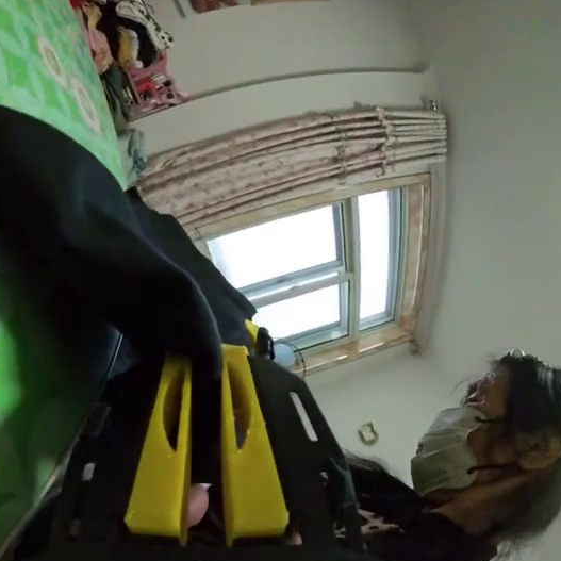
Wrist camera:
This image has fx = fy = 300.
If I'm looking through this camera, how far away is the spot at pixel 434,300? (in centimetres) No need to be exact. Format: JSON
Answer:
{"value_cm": 302}
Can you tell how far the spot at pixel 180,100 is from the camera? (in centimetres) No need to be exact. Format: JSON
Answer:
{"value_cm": 165}
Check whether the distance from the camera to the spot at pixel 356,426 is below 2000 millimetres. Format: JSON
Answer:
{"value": false}
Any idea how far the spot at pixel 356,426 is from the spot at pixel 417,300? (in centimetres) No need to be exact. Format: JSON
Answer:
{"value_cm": 148}
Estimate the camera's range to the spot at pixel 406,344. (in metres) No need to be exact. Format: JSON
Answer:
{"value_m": 3.40}
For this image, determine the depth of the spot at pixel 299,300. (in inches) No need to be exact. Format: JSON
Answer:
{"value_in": 119}
